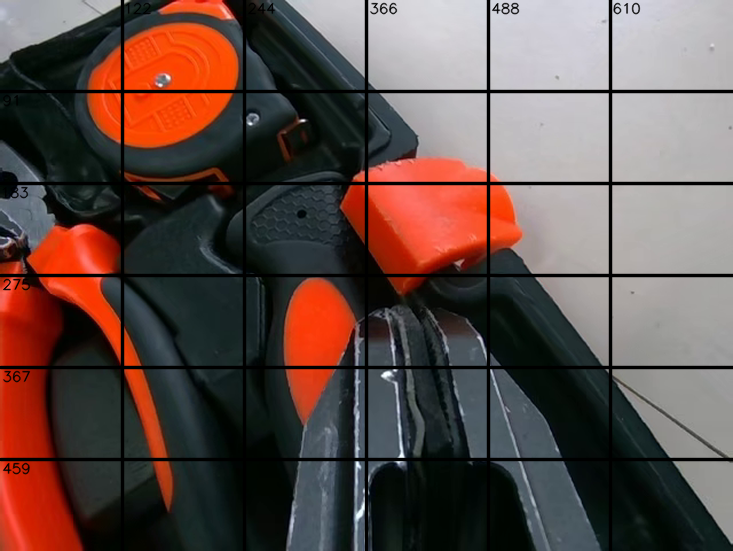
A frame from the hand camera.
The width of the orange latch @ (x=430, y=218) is 39 mm.
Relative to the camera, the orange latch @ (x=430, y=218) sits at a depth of 103 mm.
